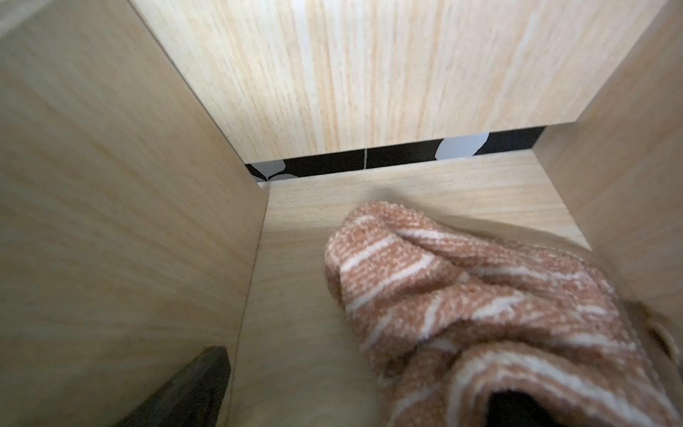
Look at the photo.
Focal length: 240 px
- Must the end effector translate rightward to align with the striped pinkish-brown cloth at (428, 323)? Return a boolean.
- True
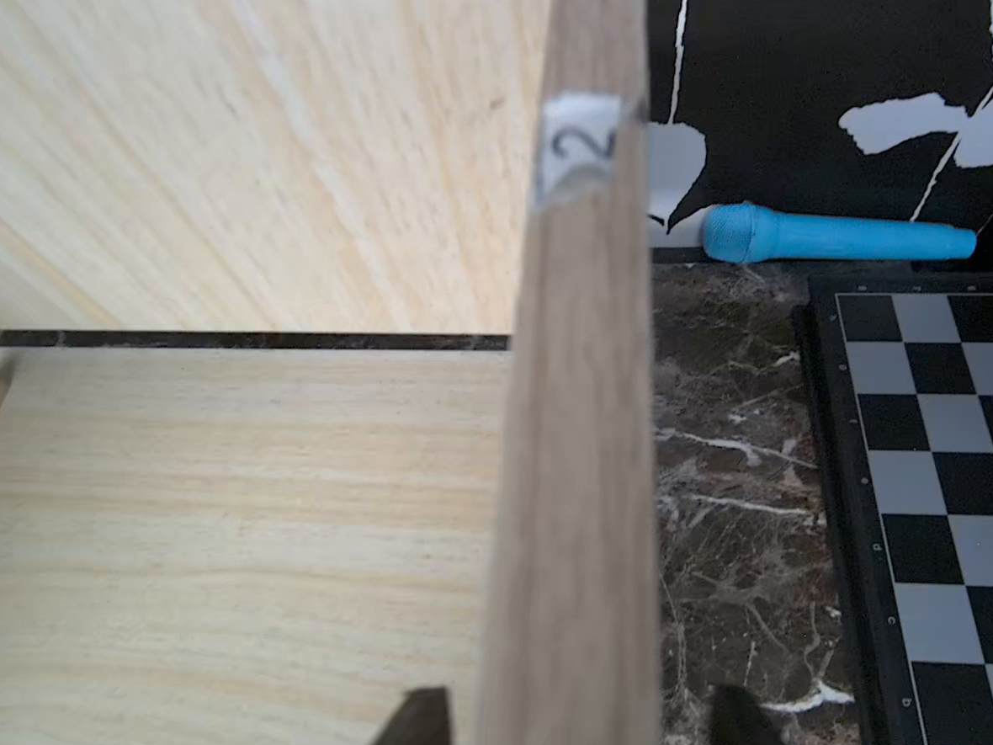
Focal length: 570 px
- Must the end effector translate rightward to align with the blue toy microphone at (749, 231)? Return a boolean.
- True
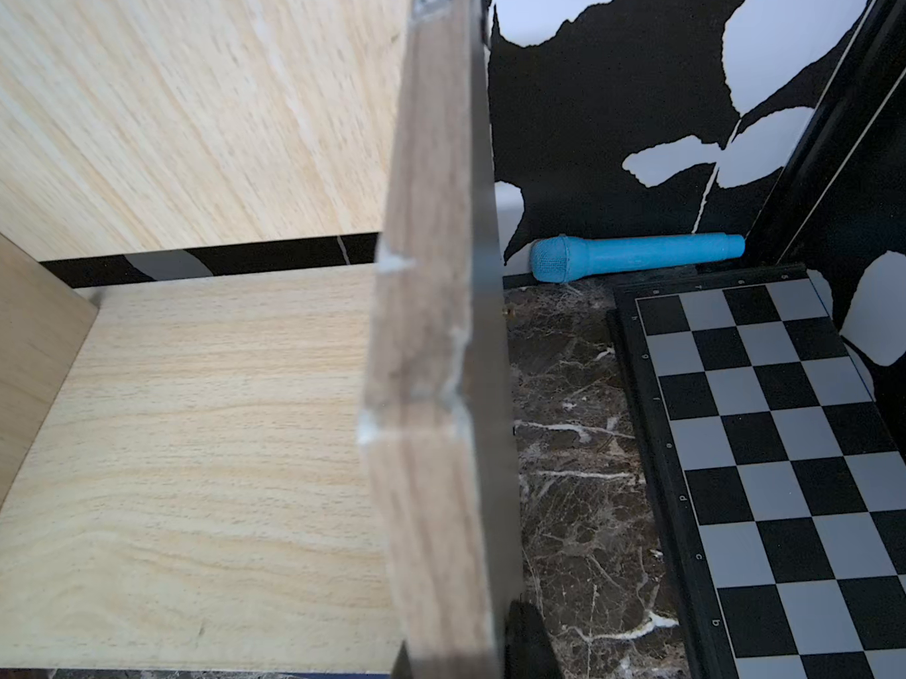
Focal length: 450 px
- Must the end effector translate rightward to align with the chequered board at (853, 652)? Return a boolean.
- True
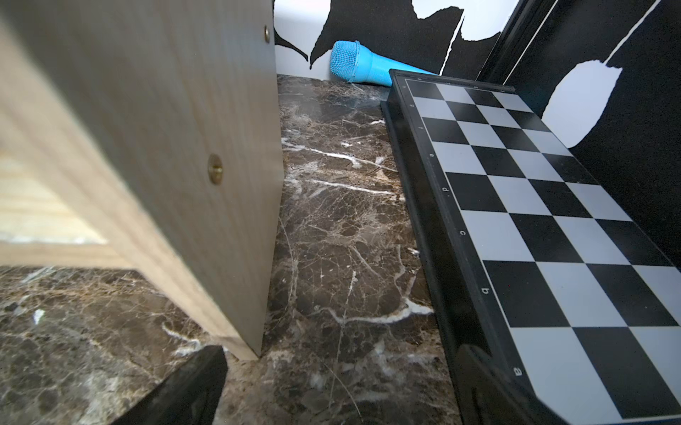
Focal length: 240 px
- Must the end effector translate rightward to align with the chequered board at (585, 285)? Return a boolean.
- True
